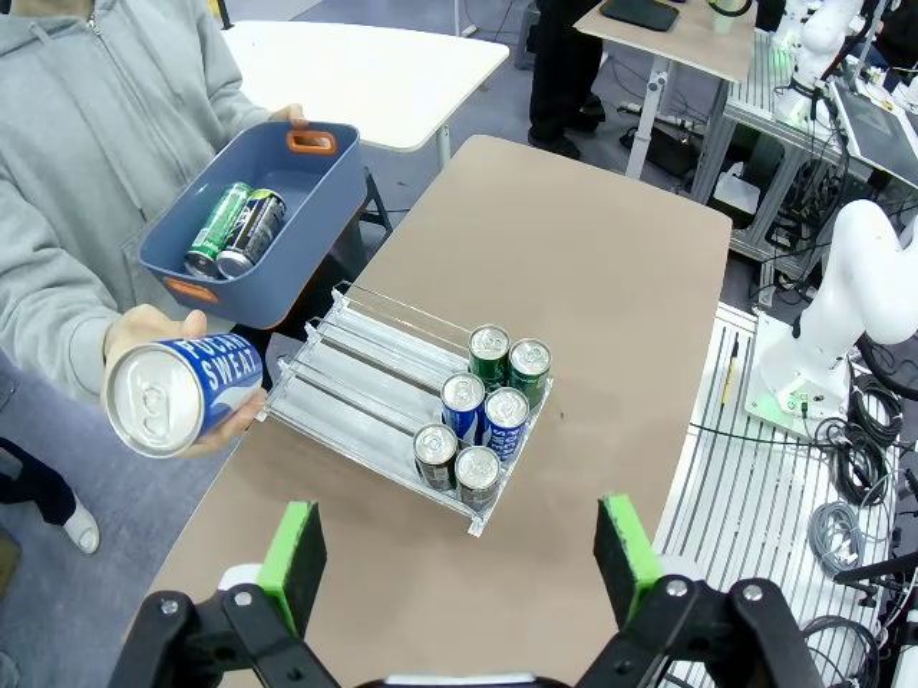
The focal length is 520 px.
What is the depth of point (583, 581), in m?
0.613
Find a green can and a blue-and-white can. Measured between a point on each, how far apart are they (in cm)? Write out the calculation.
Green can: at (531, 357), depth ~ 62.3 cm
Blue-and-white can: at (464, 390), depth ~ 60.3 cm
Difference in the image plane ~ 9.0 cm
Depth difference = 62.3 - 60.3 = 2.0 cm
Straight-line distance = sqrt(difference in the image plane**2 + depth difference**2) = sqrt(9.0**2 + 2.0**2) = 9.2 cm
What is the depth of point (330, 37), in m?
1.427
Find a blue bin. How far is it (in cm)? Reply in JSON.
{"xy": [256, 300], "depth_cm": 52.6}
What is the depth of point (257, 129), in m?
0.645
